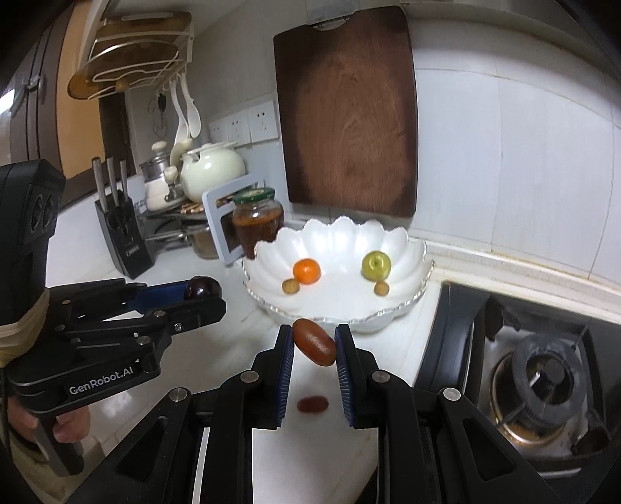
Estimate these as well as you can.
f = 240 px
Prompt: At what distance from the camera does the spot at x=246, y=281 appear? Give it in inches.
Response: It's roughly 12.3in from the lens.

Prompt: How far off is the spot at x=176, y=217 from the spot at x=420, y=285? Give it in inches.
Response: Close to 20.0in.

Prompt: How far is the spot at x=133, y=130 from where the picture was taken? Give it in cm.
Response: Looks like 51.2cm.

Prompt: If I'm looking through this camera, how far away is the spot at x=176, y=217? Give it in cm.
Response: The camera is 47.2cm from the spot at x=176, y=217.

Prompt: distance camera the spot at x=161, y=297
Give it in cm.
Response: The depth is 14.3cm.

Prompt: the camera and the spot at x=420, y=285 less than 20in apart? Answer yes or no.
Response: Yes

